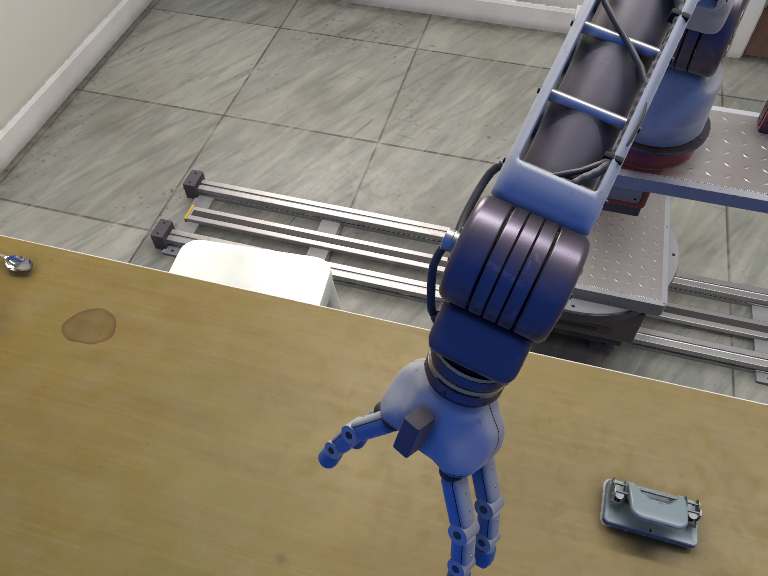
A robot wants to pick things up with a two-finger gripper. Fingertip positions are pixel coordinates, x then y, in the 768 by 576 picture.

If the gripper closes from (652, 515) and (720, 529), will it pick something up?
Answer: No

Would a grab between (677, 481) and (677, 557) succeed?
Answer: Yes

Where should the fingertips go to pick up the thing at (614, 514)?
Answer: [[639, 542], [655, 498]]

